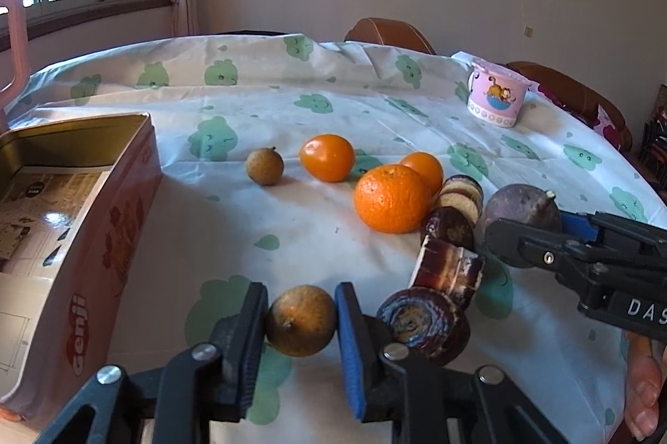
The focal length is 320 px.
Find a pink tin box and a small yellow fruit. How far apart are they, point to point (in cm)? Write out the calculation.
Pink tin box: at (80, 186), depth ≈ 19.6 cm
Small yellow fruit: at (264, 165), depth ≈ 20.6 cm
Difference in the image plane ≈ 14.2 cm
Depth difference = 20.6 - 19.6 = 1.0 cm
Total distance = sqrt(difference in the image plane^2 + depth difference^2) = sqrt(14.2^2 + 1.0^2) = 14.2 cm
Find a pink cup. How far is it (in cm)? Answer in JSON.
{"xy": [497, 88], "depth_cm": 37.4}
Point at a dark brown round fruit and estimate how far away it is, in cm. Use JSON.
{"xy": [422, 319], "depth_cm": 11.3}
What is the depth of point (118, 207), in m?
0.139
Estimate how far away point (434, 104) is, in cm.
42.5
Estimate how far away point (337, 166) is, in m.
0.217
